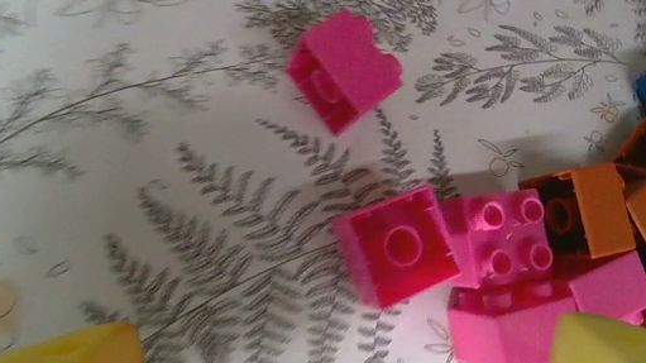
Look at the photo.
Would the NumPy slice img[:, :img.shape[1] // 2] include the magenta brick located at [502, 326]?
no
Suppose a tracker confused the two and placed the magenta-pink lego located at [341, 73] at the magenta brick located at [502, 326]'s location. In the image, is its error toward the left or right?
right
